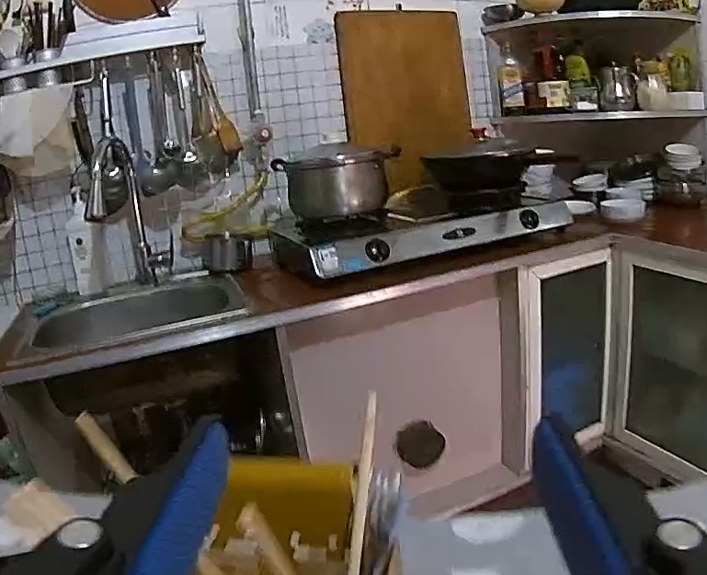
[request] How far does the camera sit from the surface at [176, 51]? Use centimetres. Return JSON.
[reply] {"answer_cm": 139}
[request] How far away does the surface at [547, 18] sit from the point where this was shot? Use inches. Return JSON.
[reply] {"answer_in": 62}
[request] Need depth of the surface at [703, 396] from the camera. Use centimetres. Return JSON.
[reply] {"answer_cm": 124}
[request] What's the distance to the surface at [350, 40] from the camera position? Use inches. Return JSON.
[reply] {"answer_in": 63}
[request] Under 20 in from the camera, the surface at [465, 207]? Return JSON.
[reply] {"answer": false}
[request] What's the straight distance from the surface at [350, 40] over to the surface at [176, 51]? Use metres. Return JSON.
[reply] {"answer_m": 0.53}
